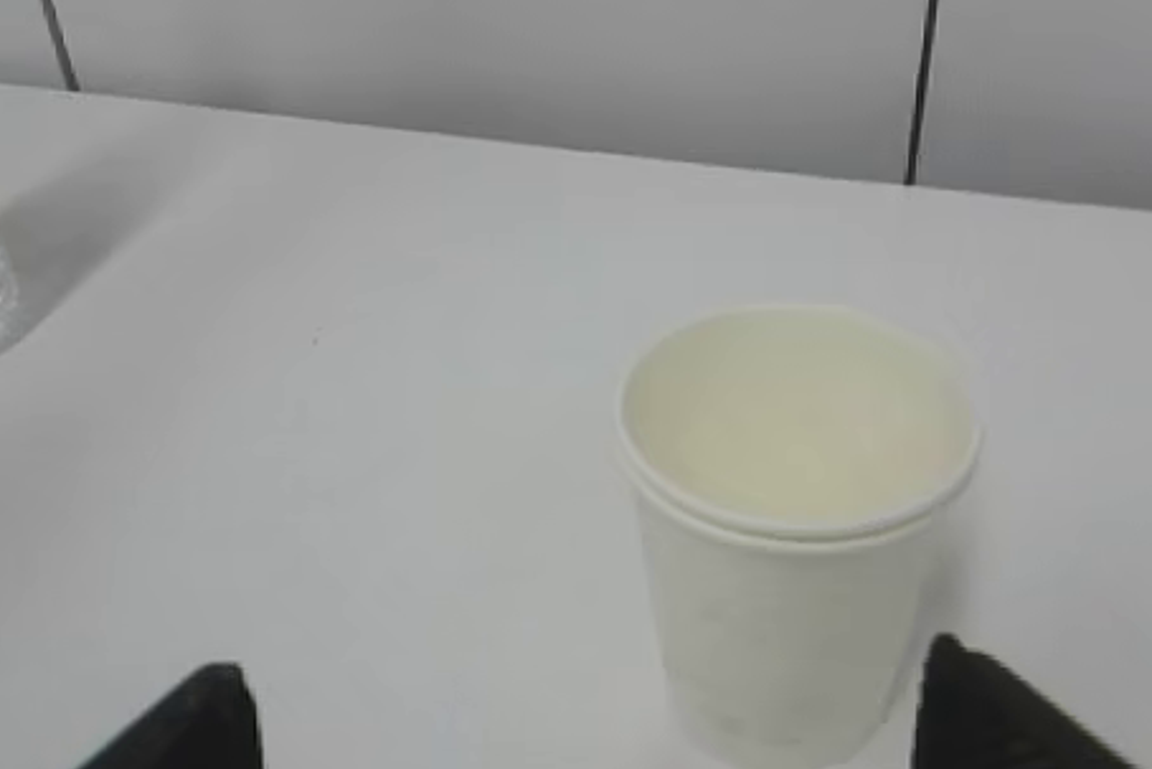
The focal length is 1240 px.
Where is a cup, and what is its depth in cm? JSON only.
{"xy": [798, 534], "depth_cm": 22.6}
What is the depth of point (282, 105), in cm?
59.7
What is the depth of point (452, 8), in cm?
53.8
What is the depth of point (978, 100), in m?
0.49
